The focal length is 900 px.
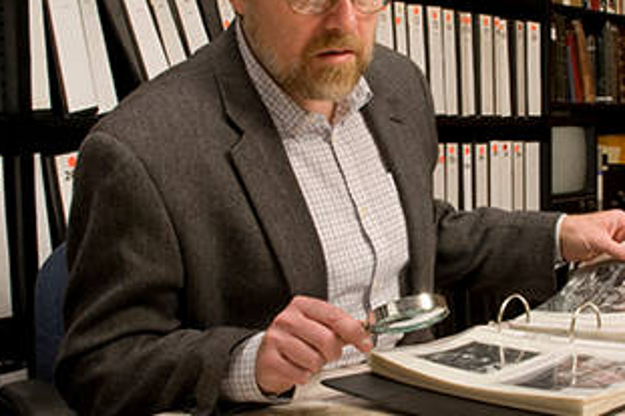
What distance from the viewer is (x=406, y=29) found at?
257 centimetres

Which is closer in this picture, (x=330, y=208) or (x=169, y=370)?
(x=169, y=370)

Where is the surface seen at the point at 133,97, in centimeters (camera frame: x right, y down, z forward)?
(-25, -15, 130)

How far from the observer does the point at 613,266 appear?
130cm

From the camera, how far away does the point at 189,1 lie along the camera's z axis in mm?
2094

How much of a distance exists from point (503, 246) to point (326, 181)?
358 mm

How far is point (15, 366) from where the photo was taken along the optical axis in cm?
188

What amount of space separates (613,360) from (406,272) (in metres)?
0.51

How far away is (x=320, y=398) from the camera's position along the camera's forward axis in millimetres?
1033

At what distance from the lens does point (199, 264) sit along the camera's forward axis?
121cm

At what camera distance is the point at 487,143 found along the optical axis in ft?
9.37

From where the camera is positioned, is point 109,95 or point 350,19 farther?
point 109,95

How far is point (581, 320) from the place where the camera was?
1205 millimetres

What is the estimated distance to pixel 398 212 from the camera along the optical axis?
148 centimetres

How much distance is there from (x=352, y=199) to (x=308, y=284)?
0.20 metres

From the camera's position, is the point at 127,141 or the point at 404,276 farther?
the point at 404,276

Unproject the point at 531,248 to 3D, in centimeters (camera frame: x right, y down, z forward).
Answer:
(37, 7, 150)

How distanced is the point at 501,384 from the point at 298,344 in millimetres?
219

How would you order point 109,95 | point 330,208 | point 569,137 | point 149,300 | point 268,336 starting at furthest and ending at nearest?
1. point 569,137
2. point 109,95
3. point 330,208
4. point 149,300
5. point 268,336

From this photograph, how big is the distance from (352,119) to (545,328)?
50 cm

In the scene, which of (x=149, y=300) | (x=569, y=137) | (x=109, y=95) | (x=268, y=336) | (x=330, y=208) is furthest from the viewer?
(x=569, y=137)

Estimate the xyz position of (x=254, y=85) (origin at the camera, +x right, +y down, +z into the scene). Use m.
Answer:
(-0.08, -0.18, 1.36)

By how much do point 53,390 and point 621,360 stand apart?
0.78 meters
